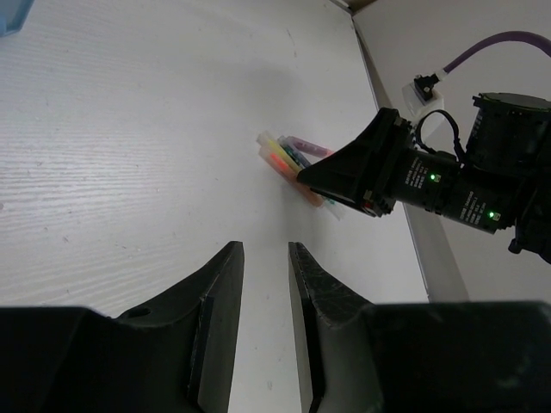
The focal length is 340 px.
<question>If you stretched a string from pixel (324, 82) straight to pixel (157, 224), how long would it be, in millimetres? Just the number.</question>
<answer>389</answer>
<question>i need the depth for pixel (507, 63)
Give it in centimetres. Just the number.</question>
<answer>62.9</answer>
